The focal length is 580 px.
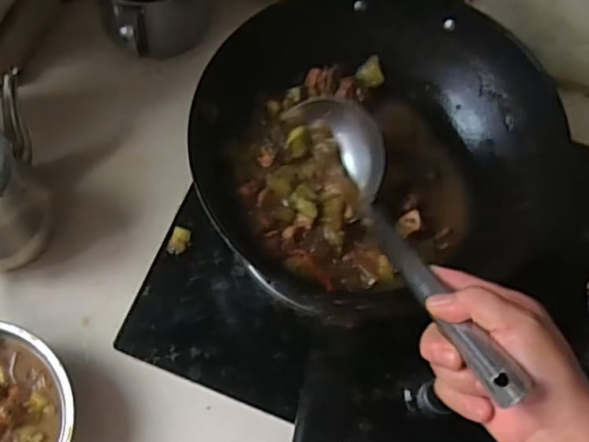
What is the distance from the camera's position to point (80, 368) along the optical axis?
558 mm

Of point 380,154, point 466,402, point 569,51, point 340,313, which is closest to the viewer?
point 466,402

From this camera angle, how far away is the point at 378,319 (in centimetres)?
58.4

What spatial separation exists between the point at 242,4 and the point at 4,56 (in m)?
0.292

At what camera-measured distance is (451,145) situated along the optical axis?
1.991ft

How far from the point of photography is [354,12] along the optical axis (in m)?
0.612

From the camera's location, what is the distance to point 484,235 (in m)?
0.576

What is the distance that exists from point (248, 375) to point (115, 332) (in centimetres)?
14.7

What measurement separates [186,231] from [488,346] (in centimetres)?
36.1

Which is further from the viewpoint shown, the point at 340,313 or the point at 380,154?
the point at 380,154

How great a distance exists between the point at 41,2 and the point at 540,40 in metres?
0.573

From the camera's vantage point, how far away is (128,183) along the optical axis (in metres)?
0.664

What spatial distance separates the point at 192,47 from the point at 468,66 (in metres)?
0.323

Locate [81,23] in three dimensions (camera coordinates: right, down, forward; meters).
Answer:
(-0.259, -0.230, 0.718)

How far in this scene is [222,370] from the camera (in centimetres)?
56.6

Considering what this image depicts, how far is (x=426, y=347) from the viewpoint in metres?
0.375

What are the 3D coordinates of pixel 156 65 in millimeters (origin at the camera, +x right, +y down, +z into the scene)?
(-169, -179, 718)

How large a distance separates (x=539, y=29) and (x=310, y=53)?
0.877 ft

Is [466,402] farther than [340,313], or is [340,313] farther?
[340,313]

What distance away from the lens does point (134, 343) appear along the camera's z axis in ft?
1.865

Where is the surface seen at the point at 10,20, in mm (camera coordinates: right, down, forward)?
(-330, -225, 684)

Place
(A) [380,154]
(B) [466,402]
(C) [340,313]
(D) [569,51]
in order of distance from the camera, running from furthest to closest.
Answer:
(D) [569,51] > (A) [380,154] > (C) [340,313] > (B) [466,402]
